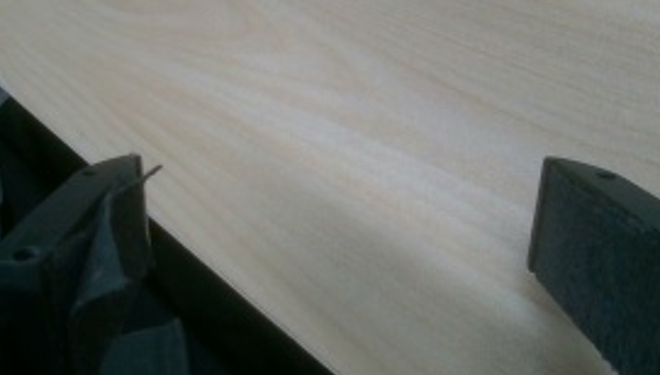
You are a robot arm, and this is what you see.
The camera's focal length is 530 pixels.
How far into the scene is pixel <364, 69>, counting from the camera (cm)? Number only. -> 15.3
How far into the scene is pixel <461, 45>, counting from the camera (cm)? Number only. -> 14.7
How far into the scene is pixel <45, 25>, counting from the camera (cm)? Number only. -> 20.3
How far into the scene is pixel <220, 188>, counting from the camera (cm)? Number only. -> 15.0
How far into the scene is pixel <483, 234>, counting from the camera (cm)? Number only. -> 12.6
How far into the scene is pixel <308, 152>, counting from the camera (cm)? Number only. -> 14.7
